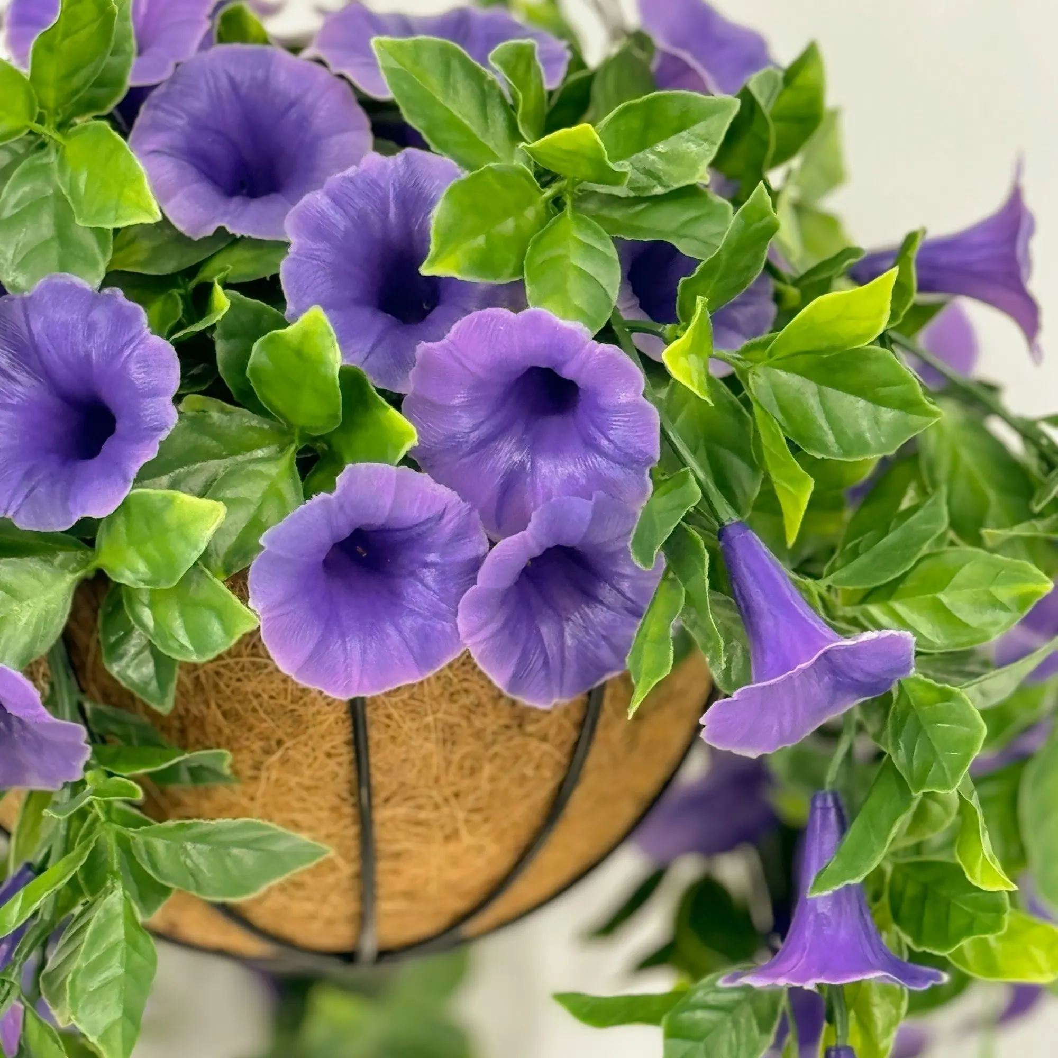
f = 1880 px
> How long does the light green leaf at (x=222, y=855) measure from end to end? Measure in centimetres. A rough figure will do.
6 cm
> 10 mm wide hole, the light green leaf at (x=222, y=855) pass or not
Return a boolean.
False
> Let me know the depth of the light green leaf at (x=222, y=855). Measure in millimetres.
585 mm
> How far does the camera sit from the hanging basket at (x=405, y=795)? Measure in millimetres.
643 mm
